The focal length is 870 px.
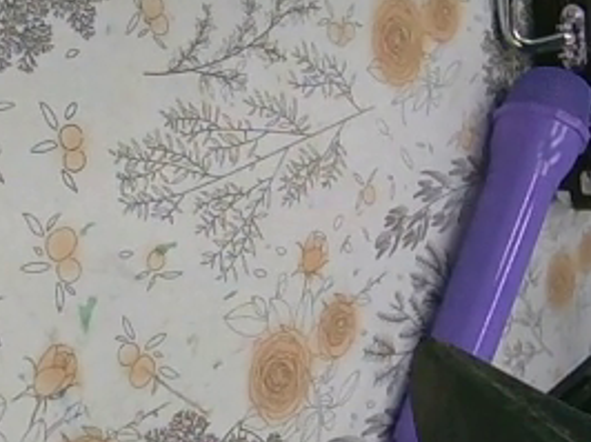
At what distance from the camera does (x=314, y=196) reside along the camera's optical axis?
0.391 meters

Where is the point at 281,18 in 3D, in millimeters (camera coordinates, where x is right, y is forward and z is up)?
(-7, 371, 84)

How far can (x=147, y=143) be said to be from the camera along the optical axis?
0.319m

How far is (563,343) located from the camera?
1.912ft

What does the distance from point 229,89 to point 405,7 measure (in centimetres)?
12.7

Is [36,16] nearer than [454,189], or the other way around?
[36,16]

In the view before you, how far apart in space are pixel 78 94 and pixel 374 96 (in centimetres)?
16.8

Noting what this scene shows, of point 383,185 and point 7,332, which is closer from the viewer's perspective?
point 7,332

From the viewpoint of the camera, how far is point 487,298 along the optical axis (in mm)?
447

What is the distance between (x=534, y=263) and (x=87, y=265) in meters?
0.326

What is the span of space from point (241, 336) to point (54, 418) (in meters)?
0.093

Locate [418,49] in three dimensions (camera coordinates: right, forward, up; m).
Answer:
(0.059, 0.446, 0.084)

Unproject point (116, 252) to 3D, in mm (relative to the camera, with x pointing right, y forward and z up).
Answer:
(-65, 310, -11)

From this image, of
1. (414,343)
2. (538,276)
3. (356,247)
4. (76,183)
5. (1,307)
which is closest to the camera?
(1,307)

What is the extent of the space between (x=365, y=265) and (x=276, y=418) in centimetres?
8.8

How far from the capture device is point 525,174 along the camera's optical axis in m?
0.467

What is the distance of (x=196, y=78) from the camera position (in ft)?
1.101

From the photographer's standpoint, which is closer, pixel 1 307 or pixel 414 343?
pixel 1 307

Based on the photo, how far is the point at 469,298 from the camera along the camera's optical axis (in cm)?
44.7

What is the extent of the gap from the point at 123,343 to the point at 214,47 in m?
0.120

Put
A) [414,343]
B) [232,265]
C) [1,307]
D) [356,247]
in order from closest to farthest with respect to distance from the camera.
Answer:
[1,307], [232,265], [356,247], [414,343]

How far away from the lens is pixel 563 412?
0.114 meters

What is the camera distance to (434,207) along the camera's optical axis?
1.519 ft
